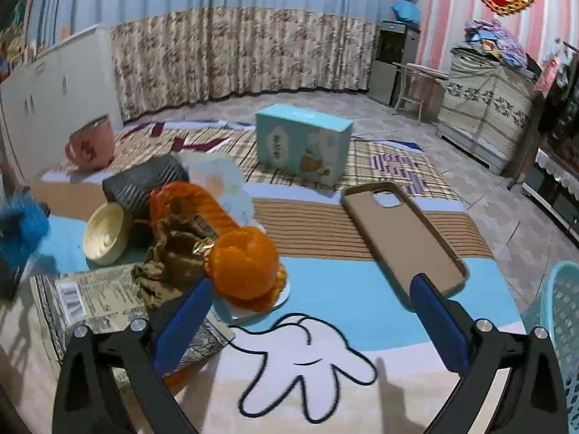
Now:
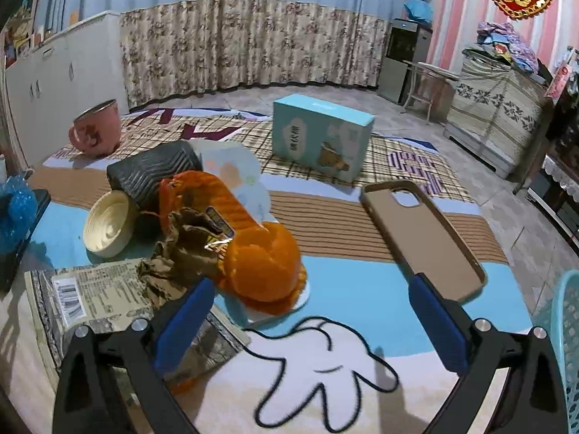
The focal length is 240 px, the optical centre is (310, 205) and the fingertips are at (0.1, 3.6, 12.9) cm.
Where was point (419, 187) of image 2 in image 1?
[400, 188]
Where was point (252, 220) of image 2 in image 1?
[236, 225]
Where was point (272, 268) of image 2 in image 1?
[250, 268]
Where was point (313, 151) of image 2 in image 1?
[295, 158]
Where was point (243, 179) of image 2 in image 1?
[227, 189]
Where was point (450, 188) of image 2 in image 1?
[433, 187]
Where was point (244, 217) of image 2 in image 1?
[228, 222]
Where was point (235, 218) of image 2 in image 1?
[221, 224]
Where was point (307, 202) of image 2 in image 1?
[289, 207]
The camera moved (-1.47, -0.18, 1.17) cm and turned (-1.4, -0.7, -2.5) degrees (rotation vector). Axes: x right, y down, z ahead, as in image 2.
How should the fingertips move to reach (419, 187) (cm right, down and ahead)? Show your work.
Match in image 1: (400, 188)
Lens distortion: too large to triangulate
Depth ≈ 25.0 cm
Right of the camera ≈ 12.3 cm
Down from the camera ≈ -2.0 cm
Offset = (right, down, depth) − fingertips = (12.3, -2.0, 25.0) − (0.1, 3.6, 12.9) = (12.2, -5.6, 12.1) cm
Between the fingers? no
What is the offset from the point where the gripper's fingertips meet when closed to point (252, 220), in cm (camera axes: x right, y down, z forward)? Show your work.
Match in image 1: (236, 225)
Lens distortion: too large to triangulate
Depth ≈ 18.2 cm
Right of the camera = (x − centre x) × depth ÷ focal length = (252 − 310) × 18.2 ÷ 240 = -4.4 cm
Down from the camera = (y − centre y) × depth ÷ focal length = (220 − 205) × 18.2 ÷ 240 = 1.1 cm
Offset = (right, down, depth) − fingertips = (-4.4, 1.1, 18.2) − (0.1, 3.6, 12.9) = (-4.5, -2.5, 5.3) cm
Between the fingers? no
